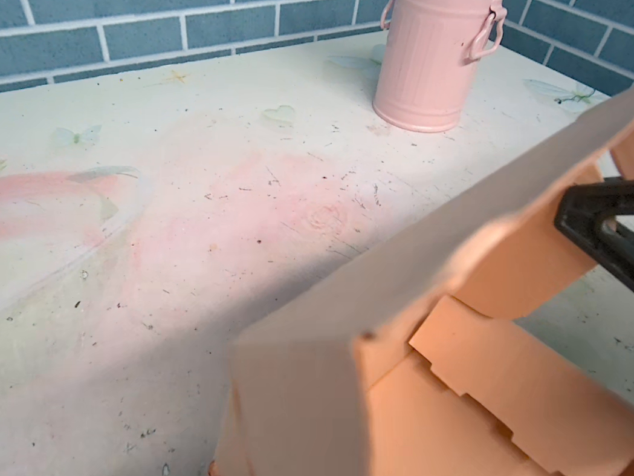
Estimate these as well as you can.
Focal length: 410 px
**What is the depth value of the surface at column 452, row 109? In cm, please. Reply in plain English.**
It's roughly 43.4 cm from the lens.

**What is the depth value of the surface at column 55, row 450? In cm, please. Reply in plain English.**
It's roughly 17.9 cm from the lens.

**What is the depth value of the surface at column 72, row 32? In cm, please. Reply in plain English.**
It's roughly 43.1 cm from the lens.

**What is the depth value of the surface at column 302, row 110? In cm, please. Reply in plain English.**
It's roughly 44.7 cm from the lens.

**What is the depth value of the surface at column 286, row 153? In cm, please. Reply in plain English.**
It's roughly 38.3 cm from the lens.

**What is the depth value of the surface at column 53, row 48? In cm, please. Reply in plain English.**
It's roughly 42.8 cm from the lens.

